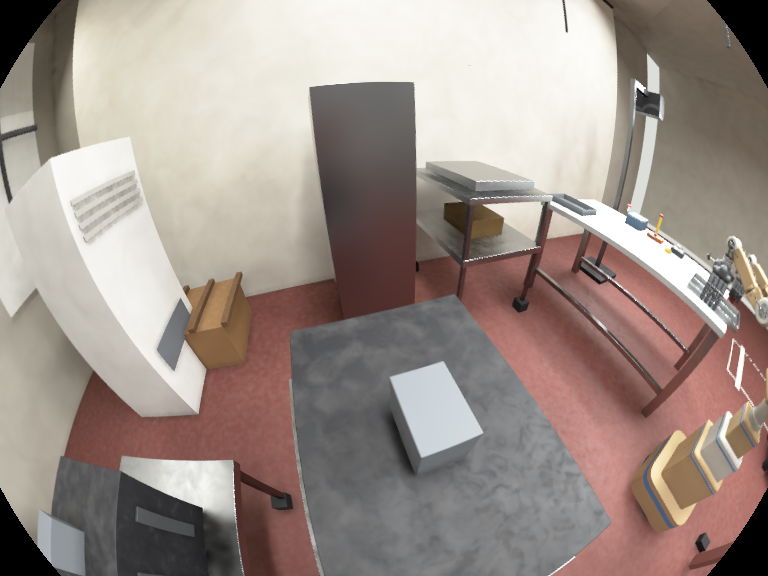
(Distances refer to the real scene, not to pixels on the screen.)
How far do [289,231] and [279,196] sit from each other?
12.79 inches

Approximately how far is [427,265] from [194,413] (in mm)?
2418

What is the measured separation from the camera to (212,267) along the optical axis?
80.52 inches

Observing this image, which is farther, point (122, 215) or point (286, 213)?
point (286, 213)

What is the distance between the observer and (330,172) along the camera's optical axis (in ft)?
3.783

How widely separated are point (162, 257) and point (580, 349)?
3.074 metres

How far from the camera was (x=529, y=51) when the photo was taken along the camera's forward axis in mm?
1555

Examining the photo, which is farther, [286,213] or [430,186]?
[430,186]

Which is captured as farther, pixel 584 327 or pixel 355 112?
pixel 584 327

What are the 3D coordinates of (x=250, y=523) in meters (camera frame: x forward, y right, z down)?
(0.801, -0.670, 1.182)

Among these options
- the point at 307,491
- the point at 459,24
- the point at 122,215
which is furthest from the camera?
the point at 459,24

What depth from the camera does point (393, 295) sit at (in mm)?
1703

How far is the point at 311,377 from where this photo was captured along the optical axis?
44.9 cm

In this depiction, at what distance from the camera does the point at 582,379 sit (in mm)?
1370

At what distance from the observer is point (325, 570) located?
0.183m

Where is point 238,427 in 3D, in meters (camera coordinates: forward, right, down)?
(1.263, -0.889, 0.853)

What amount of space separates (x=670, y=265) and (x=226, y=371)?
3.206 metres

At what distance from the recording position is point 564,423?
115.5 cm

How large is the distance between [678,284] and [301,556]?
7.988ft

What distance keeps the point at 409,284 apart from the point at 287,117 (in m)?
1.541

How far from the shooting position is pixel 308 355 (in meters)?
0.492

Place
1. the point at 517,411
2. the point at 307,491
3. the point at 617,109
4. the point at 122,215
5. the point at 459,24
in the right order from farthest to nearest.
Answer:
the point at 617,109
the point at 459,24
the point at 122,215
the point at 517,411
the point at 307,491

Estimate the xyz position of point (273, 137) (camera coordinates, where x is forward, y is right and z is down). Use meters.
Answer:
(1.627, -0.838, -1.141)
